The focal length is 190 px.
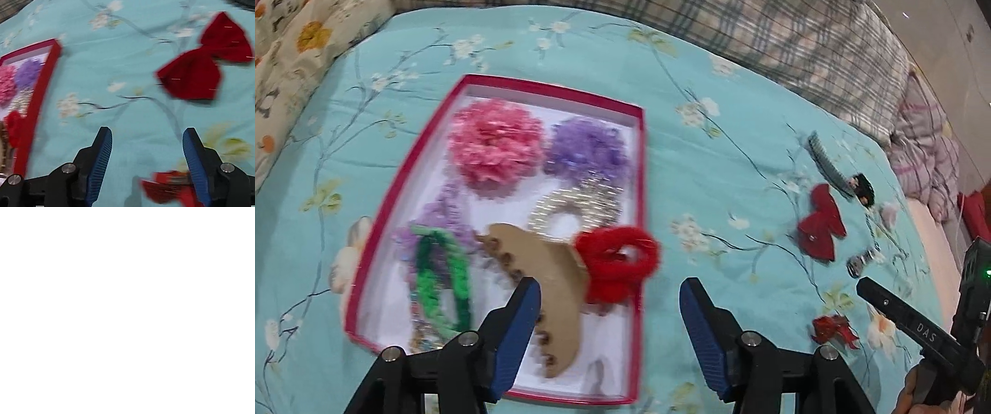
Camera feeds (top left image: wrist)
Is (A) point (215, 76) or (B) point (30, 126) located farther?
(B) point (30, 126)

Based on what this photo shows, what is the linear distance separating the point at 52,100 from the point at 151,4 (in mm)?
238

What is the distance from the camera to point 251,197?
0.204ft

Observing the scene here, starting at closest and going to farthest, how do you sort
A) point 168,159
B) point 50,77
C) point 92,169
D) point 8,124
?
point 92,169 < point 168,159 < point 8,124 < point 50,77

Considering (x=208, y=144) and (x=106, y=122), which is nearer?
(x=208, y=144)

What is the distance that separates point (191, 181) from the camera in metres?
0.14

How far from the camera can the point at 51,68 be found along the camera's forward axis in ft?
1.08

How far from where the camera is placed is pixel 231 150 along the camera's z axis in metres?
0.15

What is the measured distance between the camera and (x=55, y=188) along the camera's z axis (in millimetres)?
70

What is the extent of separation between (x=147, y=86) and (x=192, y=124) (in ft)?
0.27

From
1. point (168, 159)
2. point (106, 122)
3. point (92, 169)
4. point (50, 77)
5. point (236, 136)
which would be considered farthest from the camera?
point (50, 77)

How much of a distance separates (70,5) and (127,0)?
145 millimetres

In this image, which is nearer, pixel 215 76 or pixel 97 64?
pixel 215 76

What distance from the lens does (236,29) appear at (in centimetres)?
19.6

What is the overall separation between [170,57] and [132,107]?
0.08m

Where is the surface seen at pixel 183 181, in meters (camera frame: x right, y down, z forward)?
(0.045, 0.066, 0.144)

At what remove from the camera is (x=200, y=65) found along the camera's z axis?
0.20m

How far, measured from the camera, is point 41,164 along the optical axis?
0.826 ft

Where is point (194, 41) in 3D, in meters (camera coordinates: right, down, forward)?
(0.090, -0.083, 0.236)

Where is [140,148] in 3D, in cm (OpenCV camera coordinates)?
(1.4, 4.9, 20.6)

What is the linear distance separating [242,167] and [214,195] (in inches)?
3.82

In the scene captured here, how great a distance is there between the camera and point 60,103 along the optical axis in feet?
0.96

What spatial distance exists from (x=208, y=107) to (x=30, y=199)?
0.18 meters
